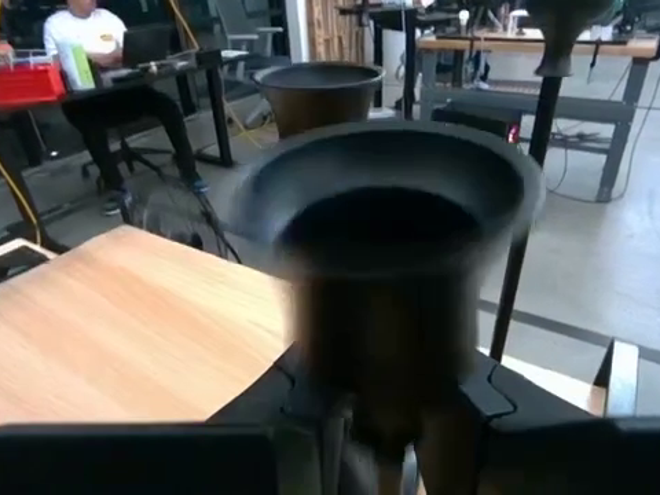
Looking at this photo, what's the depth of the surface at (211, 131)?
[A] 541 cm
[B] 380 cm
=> B
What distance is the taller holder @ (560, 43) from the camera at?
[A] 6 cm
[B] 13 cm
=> B
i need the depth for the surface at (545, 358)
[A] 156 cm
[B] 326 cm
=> A
